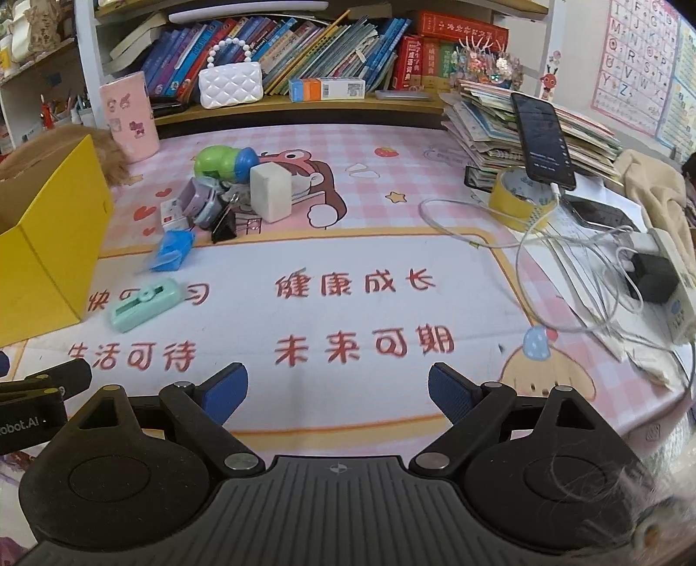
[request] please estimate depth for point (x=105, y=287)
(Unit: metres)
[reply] Roughly 0.268 metres.
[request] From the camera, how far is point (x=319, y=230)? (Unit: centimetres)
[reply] I'd estimate 32.6 centimetres.
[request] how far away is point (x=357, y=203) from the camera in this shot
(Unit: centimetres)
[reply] Maybe 36.4 centimetres.
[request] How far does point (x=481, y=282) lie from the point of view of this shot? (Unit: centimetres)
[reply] Estimated at 28.2 centimetres.
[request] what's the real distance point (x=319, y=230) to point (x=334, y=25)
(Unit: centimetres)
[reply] ~48.1 centimetres
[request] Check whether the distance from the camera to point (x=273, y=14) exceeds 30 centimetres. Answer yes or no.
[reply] yes
